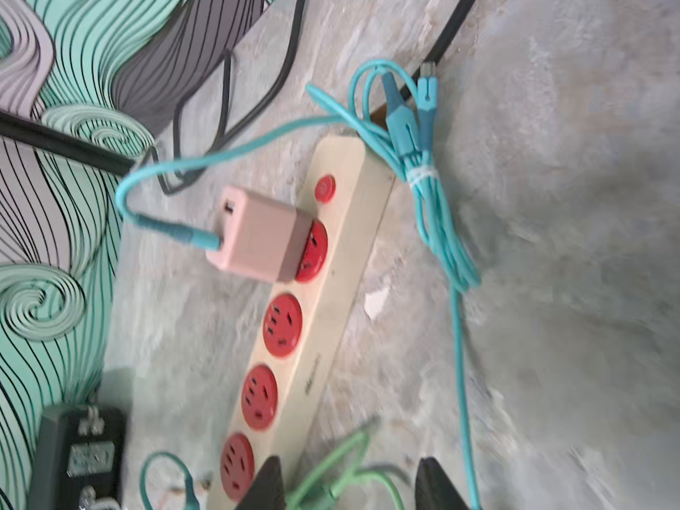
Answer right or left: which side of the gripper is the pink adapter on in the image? left
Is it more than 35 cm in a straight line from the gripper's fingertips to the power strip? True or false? false
